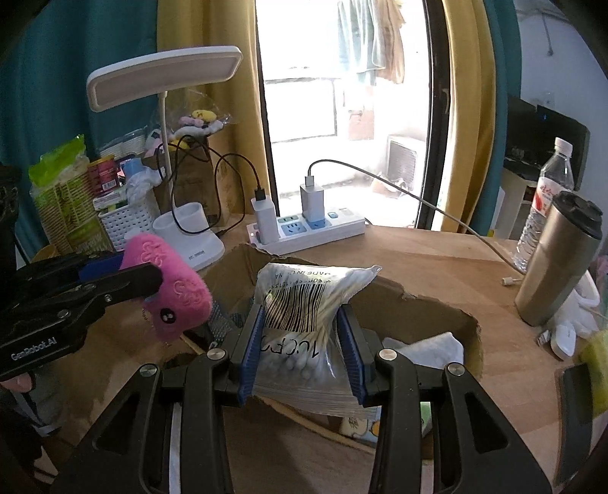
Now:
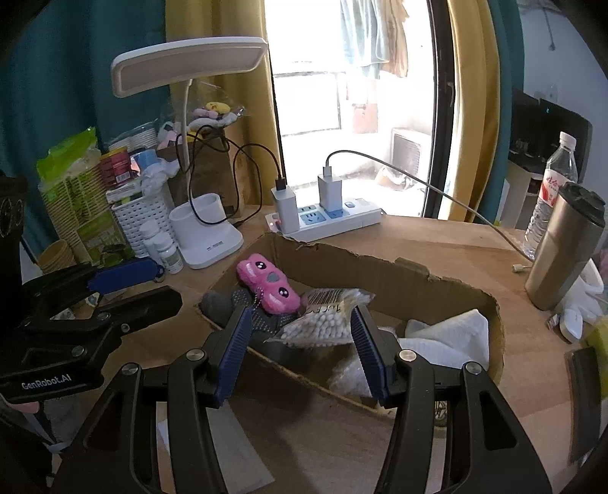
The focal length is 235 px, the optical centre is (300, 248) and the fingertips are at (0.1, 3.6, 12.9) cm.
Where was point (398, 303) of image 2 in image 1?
[373, 319]
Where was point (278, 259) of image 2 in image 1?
[252, 271]
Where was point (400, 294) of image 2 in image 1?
[374, 311]
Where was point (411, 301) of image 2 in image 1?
[386, 318]
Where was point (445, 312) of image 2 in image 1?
[421, 331]
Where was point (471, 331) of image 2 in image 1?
[443, 355]
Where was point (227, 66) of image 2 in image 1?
[203, 77]
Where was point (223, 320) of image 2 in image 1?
[200, 331]
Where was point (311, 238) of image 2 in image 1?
[289, 250]
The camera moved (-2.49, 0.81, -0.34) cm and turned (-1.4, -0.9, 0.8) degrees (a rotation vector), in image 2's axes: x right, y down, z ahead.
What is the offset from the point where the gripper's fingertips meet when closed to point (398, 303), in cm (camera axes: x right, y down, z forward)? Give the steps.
Match in image 1: (373, 319)
Lens distortion: too large to triangulate
Estimated depth ≈ 22.0 cm
Right of the camera ≈ 10.0 cm
Down from the camera ≈ 5.5 cm
From the fingertips = (right, down, depth) - fingertips = (10.0, 5.5, 22.0) - (0.1, 3.6, 12.9) = (9.9, 1.9, 9.1) cm
If I closed now, would that point be between the fingertips? no
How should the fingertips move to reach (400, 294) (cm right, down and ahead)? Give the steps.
Match in image 1: (374, 311)
Lens distortion: too large to triangulate
Estimated depth ≈ 21.3 cm
Right of the camera ≈ 9.8 cm
Down from the camera ≈ 4.5 cm
From the fingertips = (right, down, depth) - fingertips = (9.8, 4.5, 21.3) - (0.1, 3.6, 12.9) = (9.7, 0.9, 8.4) cm
If I closed now, would that point be between the fingertips? no
